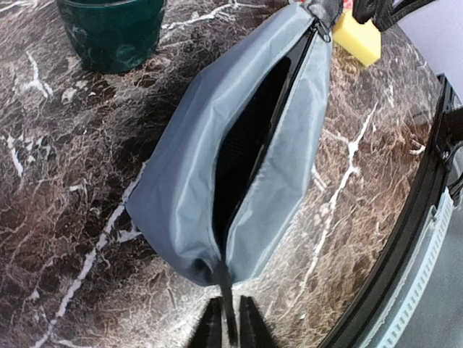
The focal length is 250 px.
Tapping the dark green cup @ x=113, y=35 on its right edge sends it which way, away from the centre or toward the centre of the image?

Away from the centre

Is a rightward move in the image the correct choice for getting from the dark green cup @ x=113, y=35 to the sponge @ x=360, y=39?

Yes

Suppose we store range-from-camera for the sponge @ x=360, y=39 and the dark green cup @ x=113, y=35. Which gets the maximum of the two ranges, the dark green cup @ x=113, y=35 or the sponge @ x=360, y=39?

The sponge

